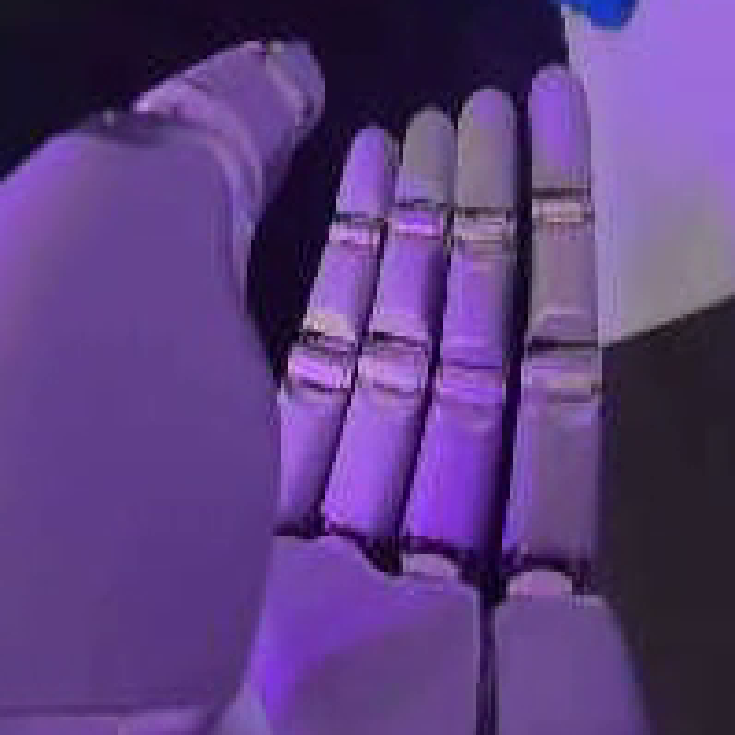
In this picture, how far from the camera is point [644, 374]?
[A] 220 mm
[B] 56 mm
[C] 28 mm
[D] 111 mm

A

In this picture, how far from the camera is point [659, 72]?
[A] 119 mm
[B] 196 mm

B

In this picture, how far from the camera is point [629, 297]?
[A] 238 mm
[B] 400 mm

A

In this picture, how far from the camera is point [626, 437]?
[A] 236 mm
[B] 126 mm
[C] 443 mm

A

